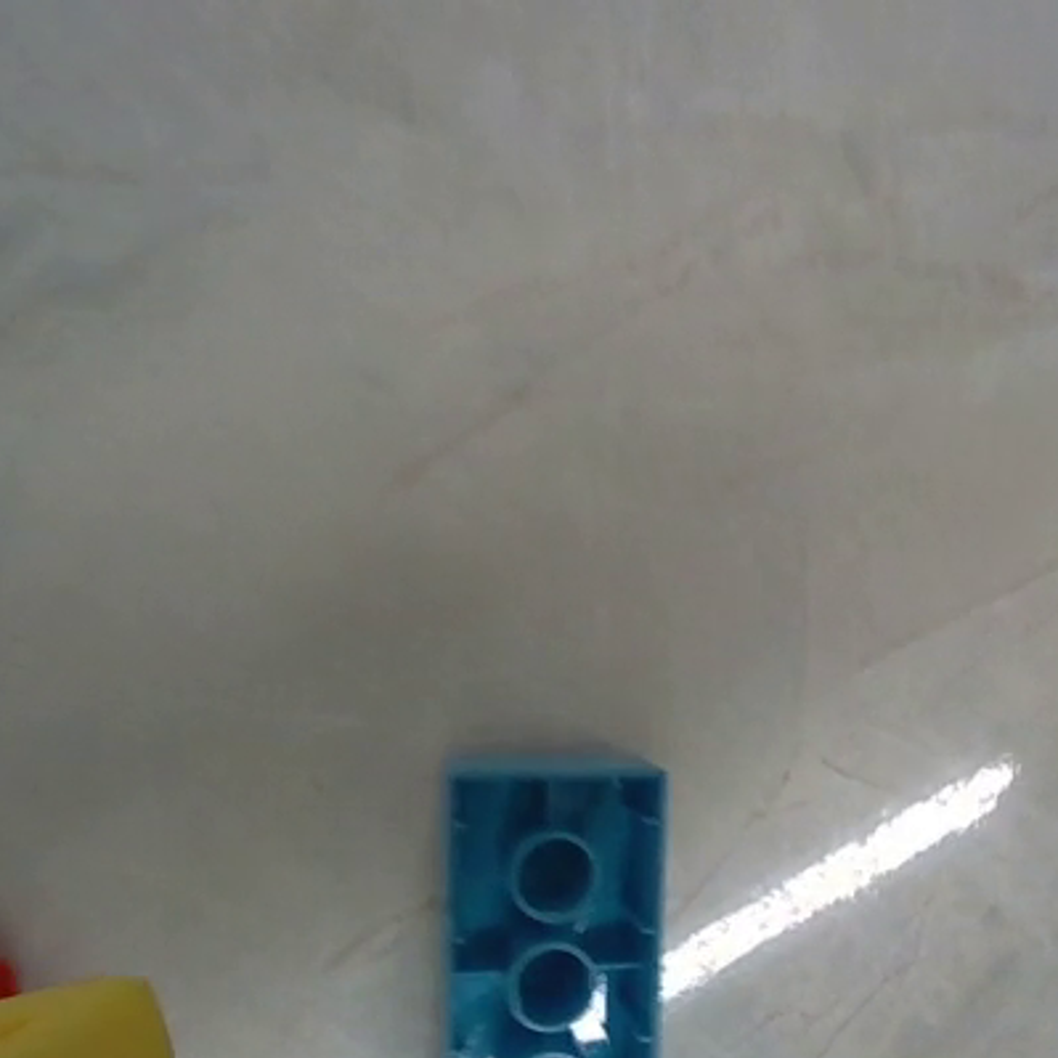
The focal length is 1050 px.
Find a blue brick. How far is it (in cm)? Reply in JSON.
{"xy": [555, 841], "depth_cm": 14.9}
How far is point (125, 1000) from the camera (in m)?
0.087
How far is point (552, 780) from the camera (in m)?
0.148
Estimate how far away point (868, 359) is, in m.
0.183
